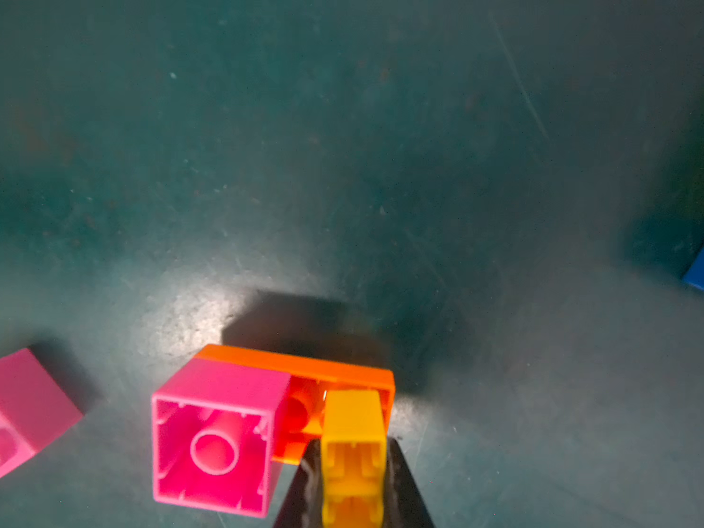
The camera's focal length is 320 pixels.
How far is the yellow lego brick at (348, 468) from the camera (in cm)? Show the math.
True size ≈ 1.4 cm
Opposite edges: (322, 468), (385, 468)
Size in pixels = 385 − 322 = 63 px
Depth = focal length × true size ÷ size in pixels = 320 × 1.4 ÷ 63 = 7.1 cm
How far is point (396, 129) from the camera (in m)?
0.098
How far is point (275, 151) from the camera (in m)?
0.101
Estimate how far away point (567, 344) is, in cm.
10.9
